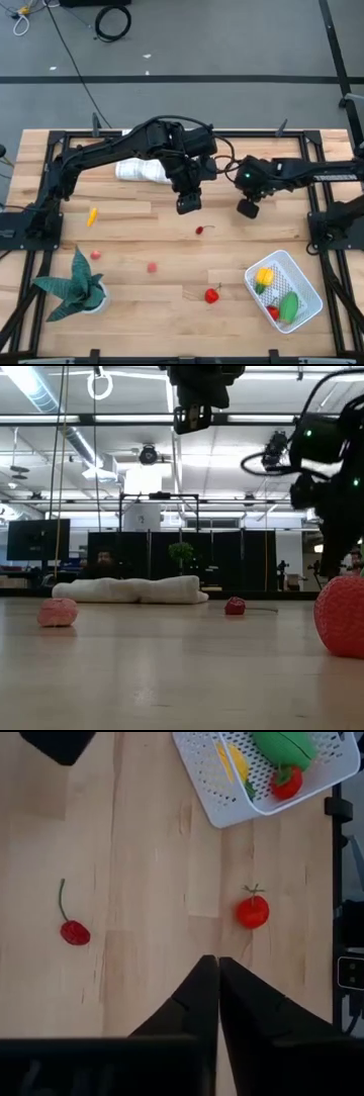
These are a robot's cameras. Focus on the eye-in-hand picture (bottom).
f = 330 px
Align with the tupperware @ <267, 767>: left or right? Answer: That's right.
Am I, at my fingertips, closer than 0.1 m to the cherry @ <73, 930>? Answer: no
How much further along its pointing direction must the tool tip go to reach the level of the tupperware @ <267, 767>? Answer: 0.367 m or so.
